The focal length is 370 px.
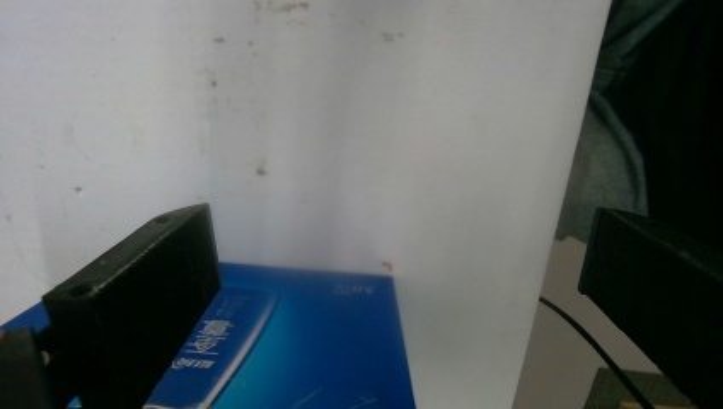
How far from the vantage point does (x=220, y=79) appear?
280 millimetres

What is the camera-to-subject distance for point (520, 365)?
0.36 m

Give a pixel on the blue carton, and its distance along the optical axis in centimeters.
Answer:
[297, 350], 22.6 centimeters

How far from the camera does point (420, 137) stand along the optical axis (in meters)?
0.30

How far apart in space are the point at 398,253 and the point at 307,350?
0.13 m

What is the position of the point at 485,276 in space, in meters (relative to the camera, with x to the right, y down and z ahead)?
(0.111, 0.065, 0.334)

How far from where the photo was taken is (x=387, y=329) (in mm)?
254

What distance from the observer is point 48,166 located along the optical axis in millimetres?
297

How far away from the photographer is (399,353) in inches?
9.15

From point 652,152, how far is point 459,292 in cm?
24.3

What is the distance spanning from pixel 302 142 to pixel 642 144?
1.122ft

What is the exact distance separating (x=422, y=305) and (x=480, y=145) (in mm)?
153

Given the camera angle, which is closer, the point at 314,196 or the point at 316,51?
the point at 316,51

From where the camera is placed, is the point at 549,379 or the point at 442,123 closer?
the point at 442,123

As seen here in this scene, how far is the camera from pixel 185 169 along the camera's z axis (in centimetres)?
30.0

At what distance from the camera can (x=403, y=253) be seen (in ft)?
1.07

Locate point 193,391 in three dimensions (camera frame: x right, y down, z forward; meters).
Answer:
(-0.087, 0.096, 0.189)
